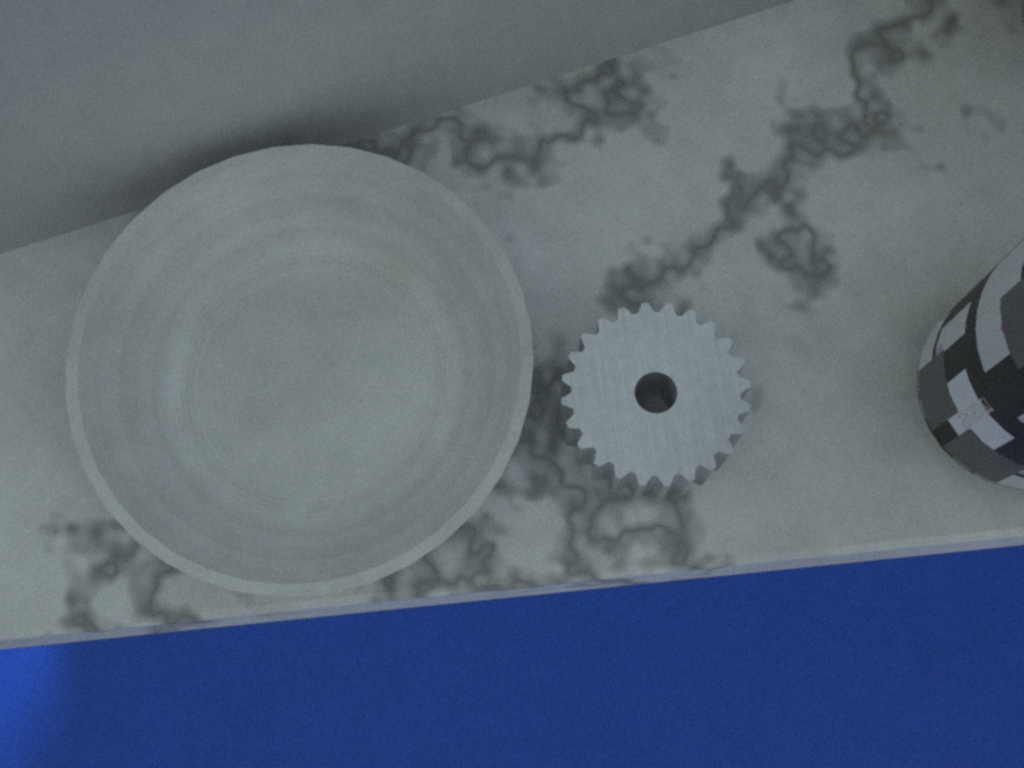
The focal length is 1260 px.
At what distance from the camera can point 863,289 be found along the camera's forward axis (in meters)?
0.338

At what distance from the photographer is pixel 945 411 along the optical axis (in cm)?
30.9

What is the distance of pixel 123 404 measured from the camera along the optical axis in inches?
12.56

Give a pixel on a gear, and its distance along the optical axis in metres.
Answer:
[667,373], 0.310 metres

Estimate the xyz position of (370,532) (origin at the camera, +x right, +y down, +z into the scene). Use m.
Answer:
(-0.035, 0.037, 0.312)

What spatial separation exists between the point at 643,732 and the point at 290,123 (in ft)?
3.018

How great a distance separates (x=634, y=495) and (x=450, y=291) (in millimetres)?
71

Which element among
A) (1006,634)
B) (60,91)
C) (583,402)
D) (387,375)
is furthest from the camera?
(1006,634)

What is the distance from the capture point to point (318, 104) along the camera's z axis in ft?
1.071

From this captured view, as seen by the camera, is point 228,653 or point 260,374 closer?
point 260,374

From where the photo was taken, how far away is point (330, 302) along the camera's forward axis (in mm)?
336

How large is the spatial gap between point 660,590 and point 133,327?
91.0 centimetres

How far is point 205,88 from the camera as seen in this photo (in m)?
0.302

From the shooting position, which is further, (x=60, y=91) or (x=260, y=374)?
(x=260, y=374)

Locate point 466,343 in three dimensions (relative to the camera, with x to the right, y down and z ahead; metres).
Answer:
(-0.012, -0.011, 0.326)

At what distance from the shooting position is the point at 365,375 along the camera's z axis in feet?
1.085

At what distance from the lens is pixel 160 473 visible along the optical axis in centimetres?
31.7

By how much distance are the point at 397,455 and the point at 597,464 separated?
0.054 meters
